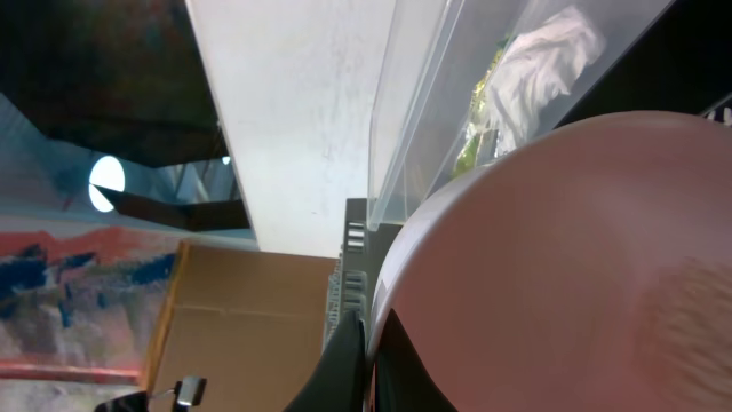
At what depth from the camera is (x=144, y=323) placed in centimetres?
117.0

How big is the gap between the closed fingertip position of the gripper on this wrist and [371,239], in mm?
572

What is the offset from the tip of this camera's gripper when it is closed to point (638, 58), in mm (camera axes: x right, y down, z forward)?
(100, -87, 37)

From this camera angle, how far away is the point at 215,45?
0.563 metres

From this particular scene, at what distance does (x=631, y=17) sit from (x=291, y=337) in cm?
121.6

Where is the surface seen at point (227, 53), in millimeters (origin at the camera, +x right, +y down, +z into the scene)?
(-210, -235, 574)

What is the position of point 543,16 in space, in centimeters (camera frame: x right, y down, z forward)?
(9.0, -9.4, 18.3)

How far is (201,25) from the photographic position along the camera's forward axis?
536 mm

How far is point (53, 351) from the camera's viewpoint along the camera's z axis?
43.74 inches

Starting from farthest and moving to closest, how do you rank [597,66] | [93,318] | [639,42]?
[93,318], [597,66], [639,42]

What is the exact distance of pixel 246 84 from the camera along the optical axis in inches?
24.73

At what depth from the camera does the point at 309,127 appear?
2.353 ft

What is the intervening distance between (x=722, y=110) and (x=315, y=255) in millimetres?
1246

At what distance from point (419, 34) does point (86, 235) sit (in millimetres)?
1302

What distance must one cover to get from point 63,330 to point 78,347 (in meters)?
0.074

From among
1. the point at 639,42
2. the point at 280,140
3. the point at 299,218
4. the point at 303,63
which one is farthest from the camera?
the point at 299,218

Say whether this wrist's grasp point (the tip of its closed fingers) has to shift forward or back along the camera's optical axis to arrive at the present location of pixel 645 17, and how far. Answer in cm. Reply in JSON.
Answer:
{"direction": "forward", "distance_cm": 4.9}

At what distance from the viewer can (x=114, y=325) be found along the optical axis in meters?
1.158

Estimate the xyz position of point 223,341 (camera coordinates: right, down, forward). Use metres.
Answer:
(-0.441, 0.436, 1.174)

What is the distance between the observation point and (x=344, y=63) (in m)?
0.576

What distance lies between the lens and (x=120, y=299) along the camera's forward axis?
1.188 metres

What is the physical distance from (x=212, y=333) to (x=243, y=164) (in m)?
0.642

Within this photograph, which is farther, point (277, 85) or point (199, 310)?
point (199, 310)

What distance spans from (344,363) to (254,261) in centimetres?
128.8

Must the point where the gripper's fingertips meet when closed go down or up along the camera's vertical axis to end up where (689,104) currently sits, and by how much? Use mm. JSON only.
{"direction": "up", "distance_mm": 72}

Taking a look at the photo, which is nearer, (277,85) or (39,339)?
(277,85)

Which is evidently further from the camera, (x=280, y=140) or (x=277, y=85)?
(x=280, y=140)
